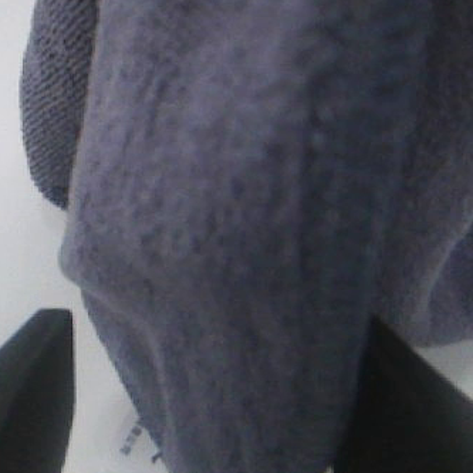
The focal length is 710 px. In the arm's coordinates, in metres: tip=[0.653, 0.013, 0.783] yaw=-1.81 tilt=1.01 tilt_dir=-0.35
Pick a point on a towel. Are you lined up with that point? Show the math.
Towel: pixel (306, 128)
Where the gripper would land, going straight down: (201, 359)
Error right in the picture ≈ -0.001 m
Error up in the picture ≈ 0.003 m
Picture right, in the arm's axes = (cos(yaw), sin(yaw)) = (cos(-1.81), sin(-1.81)) = (-0.237, -0.972)
Picture up, in the arm's axes = (-sin(yaw), cos(yaw)) = (0.972, -0.237)
Move = error right × picture right + error up × picture up = -0.001 × (-0.237, -0.972) + 0.003 × (0.972, -0.237) = (0.003, 0.000) m
Goal = tip + move = (0.653, 0.013) + (0.003, 0.000) = (0.656, 0.013) m
Distance to move = √(0.003² + 0.000²) = 0.003 m
Lined up (within 0.02 m)? 0.003 < 0.02, so yes
